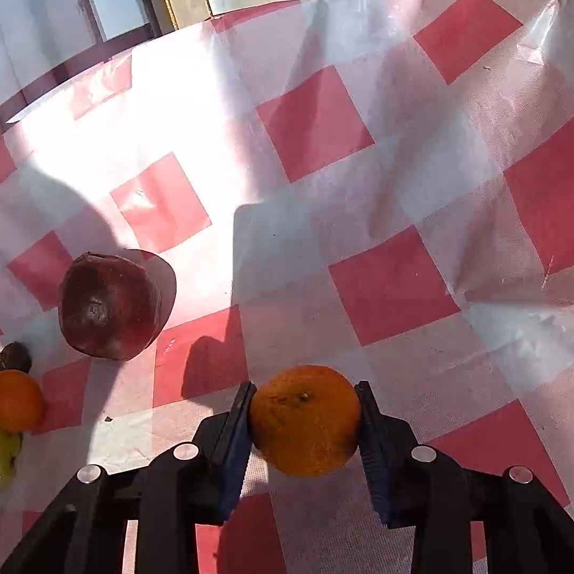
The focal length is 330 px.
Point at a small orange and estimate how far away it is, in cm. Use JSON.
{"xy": [307, 412], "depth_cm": 9.2}
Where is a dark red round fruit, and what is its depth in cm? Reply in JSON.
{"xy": [109, 299], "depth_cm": 14.9}
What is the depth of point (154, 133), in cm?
16.1
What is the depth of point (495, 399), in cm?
12.1
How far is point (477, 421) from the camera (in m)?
0.117
